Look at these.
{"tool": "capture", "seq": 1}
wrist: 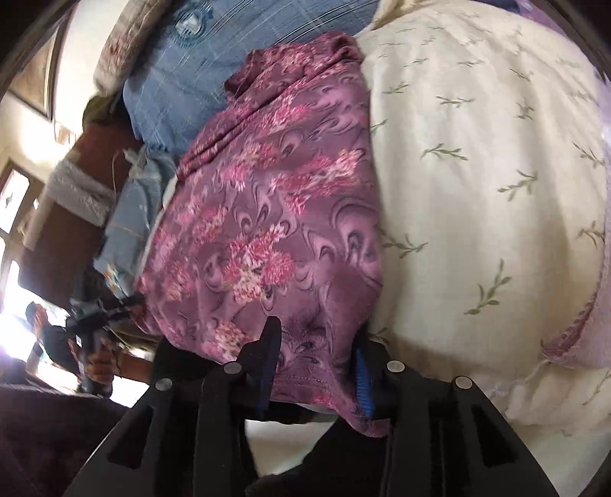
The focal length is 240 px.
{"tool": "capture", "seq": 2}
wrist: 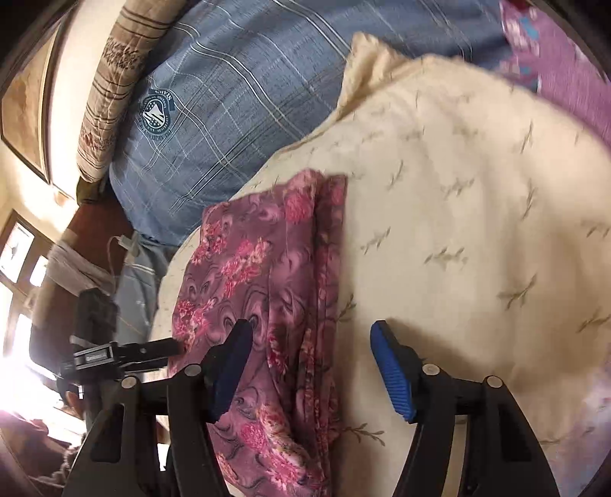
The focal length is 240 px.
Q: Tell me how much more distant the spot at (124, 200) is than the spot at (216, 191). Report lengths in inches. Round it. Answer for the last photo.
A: 6 inches
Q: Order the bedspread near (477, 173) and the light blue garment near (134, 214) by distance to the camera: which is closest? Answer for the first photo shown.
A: The bedspread
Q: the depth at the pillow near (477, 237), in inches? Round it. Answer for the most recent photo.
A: 4 inches
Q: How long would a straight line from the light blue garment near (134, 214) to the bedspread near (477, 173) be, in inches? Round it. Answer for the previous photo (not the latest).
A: 32 inches
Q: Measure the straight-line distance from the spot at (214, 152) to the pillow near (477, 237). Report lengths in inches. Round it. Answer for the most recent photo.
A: 19 inches
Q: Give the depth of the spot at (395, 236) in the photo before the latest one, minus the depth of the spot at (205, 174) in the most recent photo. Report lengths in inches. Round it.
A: -14 inches
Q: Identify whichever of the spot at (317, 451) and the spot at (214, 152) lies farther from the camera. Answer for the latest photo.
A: The spot at (214, 152)
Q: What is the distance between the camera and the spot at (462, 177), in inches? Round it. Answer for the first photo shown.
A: 4 inches
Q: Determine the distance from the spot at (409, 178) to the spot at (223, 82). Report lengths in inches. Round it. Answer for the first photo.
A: 22 inches
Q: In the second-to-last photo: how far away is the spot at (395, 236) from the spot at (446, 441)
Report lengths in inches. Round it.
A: 4 inches
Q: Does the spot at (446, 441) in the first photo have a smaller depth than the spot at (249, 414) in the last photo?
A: Yep
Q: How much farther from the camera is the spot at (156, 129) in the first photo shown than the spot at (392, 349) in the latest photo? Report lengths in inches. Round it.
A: 19 inches
